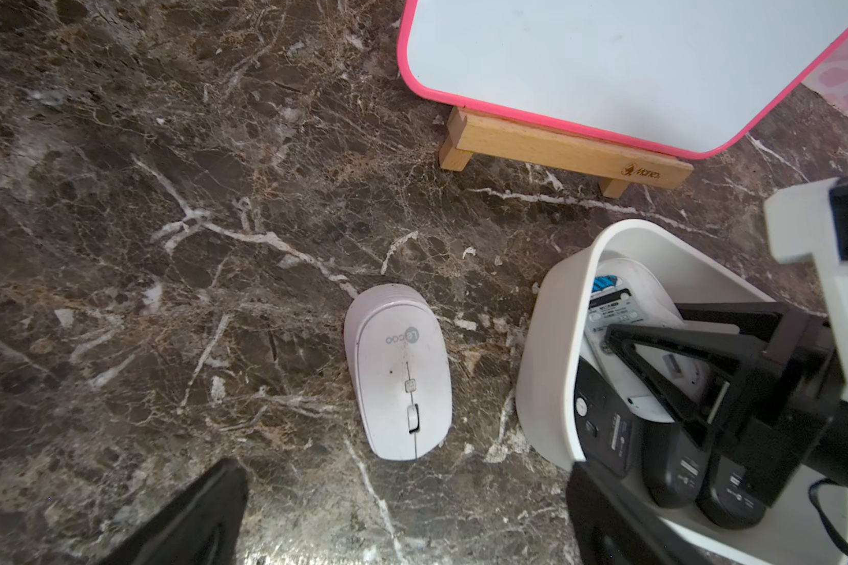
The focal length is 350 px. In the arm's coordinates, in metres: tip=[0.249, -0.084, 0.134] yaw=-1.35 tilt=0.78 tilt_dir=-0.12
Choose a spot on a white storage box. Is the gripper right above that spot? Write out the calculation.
White storage box: pixel (785, 547)
Where the gripper would land: (341, 425)
Offset right in the picture ≈ 0.295 m
Offset up in the picture ≈ -0.079 m
Picture right, in the arm's axes = (cos(yaw), sin(yaw)) = (cos(-1.35), sin(-1.35)) = (0.219, -0.976)
Picture up, in the arm's axes = (-sin(yaw), cos(yaw)) = (0.976, 0.219)
Move = offset right × picture right + offset up × picture up = 0.295 × (0.219, -0.976) + (-0.079) × (0.976, 0.219) = (-0.012, -0.305) m
New position = tip + move = (0.249, -0.084) + (-0.012, -0.305) = (0.237, -0.389) m
Distance to move = √((-0.012)² + (-0.305)²) = 0.305 m
Lined up (within 0.02 m)? 0.305 ≥ 0.02, so no
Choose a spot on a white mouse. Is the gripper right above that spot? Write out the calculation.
White mouse: pixel (395, 342)
Where the gripper would land: (341, 425)
Offset right in the picture ≈ 0.023 m
Offset up in the picture ≈ 0.043 m
Picture right, in the arm's axes = (cos(yaw), sin(yaw)) = (cos(-1.35), sin(-1.35)) = (0.219, -0.976)
Picture up, in the arm's axes = (-sin(yaw), cos(yaw)) = (0.976, 0.219)
Move = offset right × picture right + offset up × picture up = 0.023 × (0.219, -0.976) + 0.043 × (0.976, 0.219) = (0.047, -0.013) m
New position = tip + move = (0.249, -0.084) + (0.047, -0.013) = (0.296, -0.097) m
Distance to move = √(0.047² + (-0.013)²) = 0.049 m
Lined up (within 0.02 m)? 0.049 ≥ 0.02, so no
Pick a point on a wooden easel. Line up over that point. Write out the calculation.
Wooden easel: pixel (487, 135)
Where the gripper would land: (341, 425)
Offset right in the picture ≈ 0.072 m
Offset up in the picture ≈ 0.159 m
Picture right, in the arm's axes = (cos(yaw), sin(yaw)) = (cos(-1.35), sin(-1.35)) = (0.219, -0.976)
Picture up, in the arm's axes = (-sin(yaw), cos(yaw)) = (0.976, 0.219)
Move = offset right × picture right + offset up × picture up = 0.072 × (0.219, -0.976) + 0.159 × (0.976, 0.219) = (0.171, -0.035) m
New position = tip + move = (0.249, -0.084) + (0.171, -0.035) = (0.420, -0.119) m
Distance to move = √(0.171² + (-0.035)²) = 0.175 m
Lined up to begin with (within 0.02 m)? 0.175 ≥ 0.02, so no
